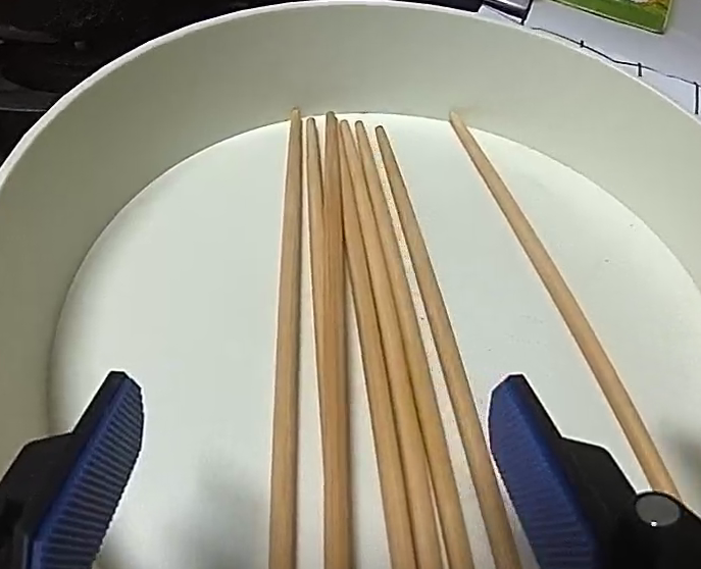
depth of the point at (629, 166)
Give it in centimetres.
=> It's roughly 26.7 cm from the lens.
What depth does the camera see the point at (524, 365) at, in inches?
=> Around 8.5 in.
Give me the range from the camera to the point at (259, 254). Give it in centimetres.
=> Estimated at 23.2 cm.
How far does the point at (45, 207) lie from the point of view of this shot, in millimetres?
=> That's 186 mm.
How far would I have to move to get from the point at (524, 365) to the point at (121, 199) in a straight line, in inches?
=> Around 6.5 in.
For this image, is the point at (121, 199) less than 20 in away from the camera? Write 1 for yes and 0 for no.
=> 1
